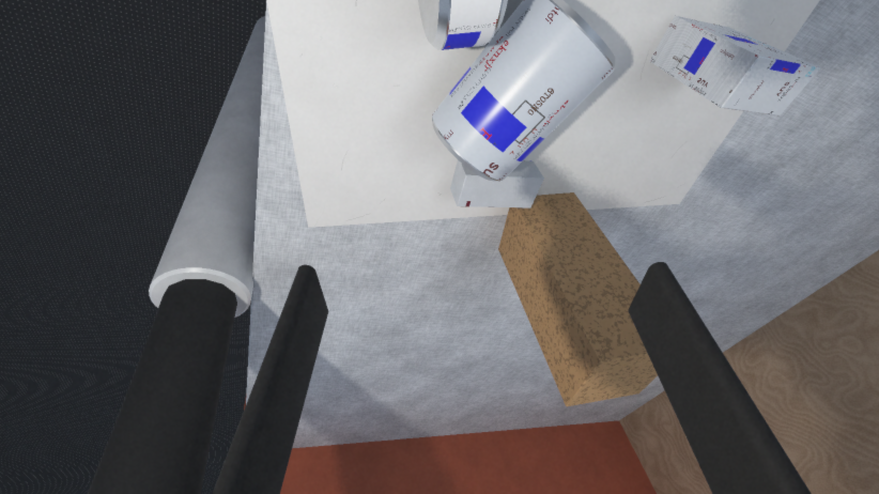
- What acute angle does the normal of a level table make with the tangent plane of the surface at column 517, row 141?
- Approximately 86°.
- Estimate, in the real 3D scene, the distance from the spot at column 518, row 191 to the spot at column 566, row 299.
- Approximately 0.11 m.
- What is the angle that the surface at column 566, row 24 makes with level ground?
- Approximately 42°.
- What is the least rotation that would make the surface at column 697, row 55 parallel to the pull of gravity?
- Approximately 0°.
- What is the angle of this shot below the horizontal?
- Approximately 42°.
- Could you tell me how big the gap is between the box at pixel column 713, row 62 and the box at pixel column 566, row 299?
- Approximately 0.14 m.
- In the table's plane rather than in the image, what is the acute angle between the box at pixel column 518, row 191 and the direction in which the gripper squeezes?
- Approximately 12°.
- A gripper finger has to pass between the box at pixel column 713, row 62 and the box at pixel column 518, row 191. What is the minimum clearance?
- Approximately 0.12 m.
